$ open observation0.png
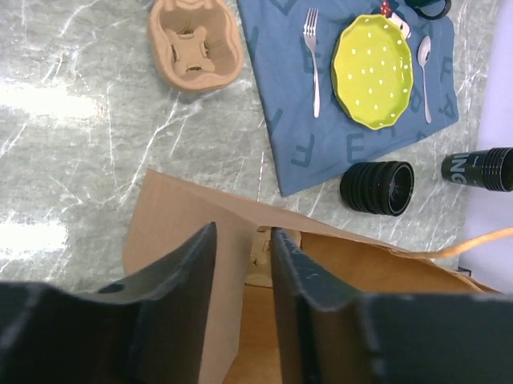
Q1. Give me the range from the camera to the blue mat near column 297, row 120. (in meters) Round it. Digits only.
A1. 0.50

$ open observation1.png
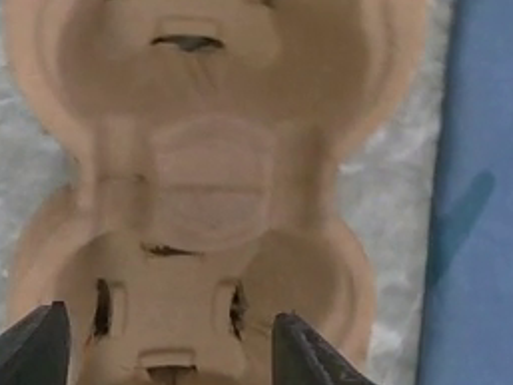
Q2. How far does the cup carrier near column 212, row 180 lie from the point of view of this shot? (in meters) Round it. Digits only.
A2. 0.20

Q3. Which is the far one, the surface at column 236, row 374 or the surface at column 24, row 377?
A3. surface at column 236, row 374

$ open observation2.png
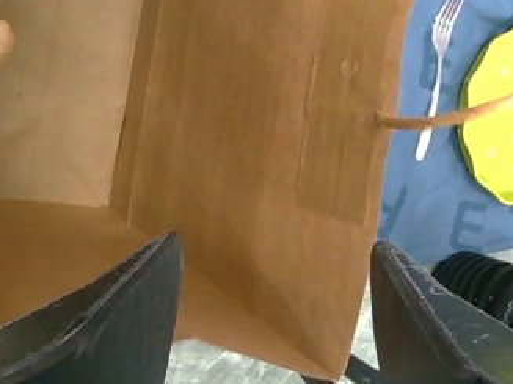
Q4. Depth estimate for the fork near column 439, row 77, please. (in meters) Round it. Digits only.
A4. 0.59

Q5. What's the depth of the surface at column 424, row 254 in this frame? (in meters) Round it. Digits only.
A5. 0.62

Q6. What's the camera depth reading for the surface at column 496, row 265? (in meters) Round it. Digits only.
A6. 0.58

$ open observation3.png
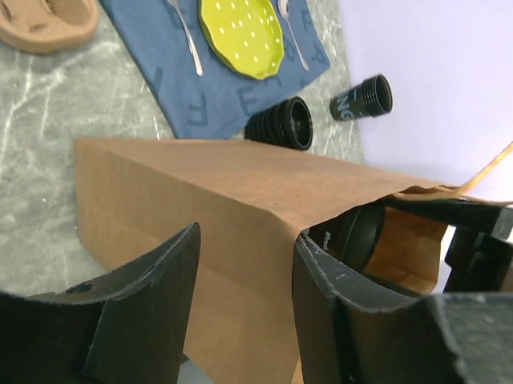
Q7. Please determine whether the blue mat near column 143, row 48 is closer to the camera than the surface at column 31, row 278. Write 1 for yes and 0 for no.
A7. 0

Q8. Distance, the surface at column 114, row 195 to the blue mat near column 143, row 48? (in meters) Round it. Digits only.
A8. 0.26

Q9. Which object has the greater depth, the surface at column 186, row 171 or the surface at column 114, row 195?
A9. surface at column 114, row 195

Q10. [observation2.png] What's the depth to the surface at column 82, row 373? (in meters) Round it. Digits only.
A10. 0.09

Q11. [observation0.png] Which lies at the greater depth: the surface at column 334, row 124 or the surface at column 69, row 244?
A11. surface at column 334, row 124

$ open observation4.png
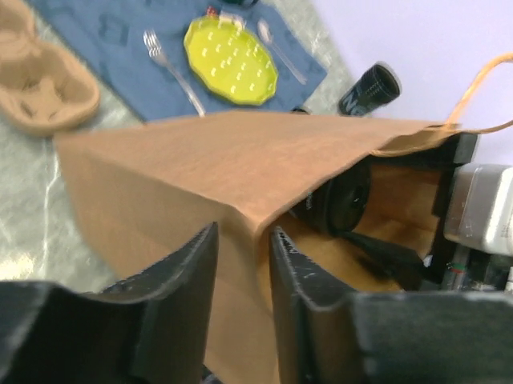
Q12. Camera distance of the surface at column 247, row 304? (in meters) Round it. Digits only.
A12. 0.16

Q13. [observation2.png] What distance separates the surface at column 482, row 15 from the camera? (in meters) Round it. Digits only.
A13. 0.60

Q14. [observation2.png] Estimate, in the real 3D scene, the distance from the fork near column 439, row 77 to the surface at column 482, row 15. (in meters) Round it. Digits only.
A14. 0.08

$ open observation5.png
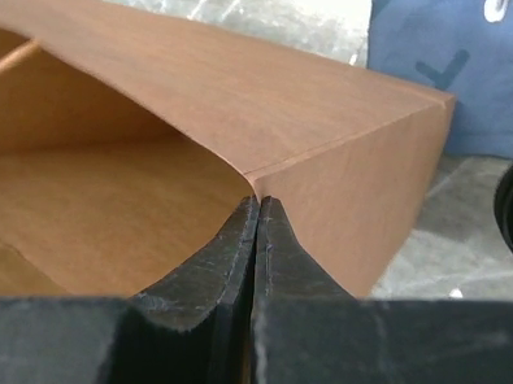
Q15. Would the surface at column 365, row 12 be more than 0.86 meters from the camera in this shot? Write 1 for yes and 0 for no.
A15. 0

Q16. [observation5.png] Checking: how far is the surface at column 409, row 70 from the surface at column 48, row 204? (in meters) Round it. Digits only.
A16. 0.29

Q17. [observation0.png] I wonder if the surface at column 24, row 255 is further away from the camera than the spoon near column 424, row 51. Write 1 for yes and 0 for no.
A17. 0

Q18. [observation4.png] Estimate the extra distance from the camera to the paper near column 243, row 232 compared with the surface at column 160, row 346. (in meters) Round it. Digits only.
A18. 0.08

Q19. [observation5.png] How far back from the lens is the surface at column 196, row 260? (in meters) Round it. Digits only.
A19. 0.10

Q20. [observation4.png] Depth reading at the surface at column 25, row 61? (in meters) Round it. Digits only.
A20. 0.36

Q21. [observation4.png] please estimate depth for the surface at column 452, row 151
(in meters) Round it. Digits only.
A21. 0.20

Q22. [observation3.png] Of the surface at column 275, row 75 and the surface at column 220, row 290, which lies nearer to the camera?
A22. surface at column 220, row 290

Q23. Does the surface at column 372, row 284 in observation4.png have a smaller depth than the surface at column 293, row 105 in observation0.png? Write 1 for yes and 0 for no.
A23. 1

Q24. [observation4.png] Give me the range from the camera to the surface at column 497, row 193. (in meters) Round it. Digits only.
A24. 0.14

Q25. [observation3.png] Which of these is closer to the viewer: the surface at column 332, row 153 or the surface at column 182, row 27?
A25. surface at column 182, row 27

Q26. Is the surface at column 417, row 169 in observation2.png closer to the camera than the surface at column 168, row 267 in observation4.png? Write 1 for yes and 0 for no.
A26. 0

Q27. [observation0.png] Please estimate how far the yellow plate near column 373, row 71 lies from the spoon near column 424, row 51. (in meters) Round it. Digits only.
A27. 0.15

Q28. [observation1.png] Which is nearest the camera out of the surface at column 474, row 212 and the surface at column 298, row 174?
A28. surface at column 298, row 174

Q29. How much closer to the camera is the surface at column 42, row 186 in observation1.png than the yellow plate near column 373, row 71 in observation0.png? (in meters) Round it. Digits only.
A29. 0.30

